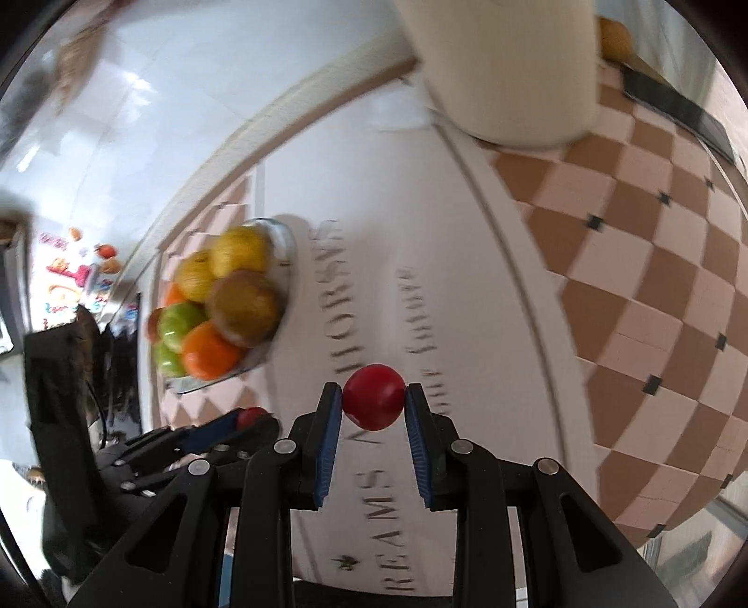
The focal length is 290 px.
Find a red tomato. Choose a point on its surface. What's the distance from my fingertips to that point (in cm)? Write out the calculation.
Where the fingertips would meet: at (374, 397), depth ≈ 12.9 cm
Red tomato: at (375, 391), depth ≈ 11.6 cm
Ahead = object depth − fingertip depth = 11.6 − 12.9 = -1.3 cm
Right of the fingertips ≈ 0.0 cm
Down from the fingertips ≈ -0.6 cm
Distance = √(ahead² + right² + down²) = √((-1.3)² + 0.0² + (-0.6)²) = 1.4 cm
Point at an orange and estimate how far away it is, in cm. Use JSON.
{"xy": [209, 358], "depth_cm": 21.9}
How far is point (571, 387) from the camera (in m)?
0.146
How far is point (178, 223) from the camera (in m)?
0.436
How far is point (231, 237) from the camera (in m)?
0.229
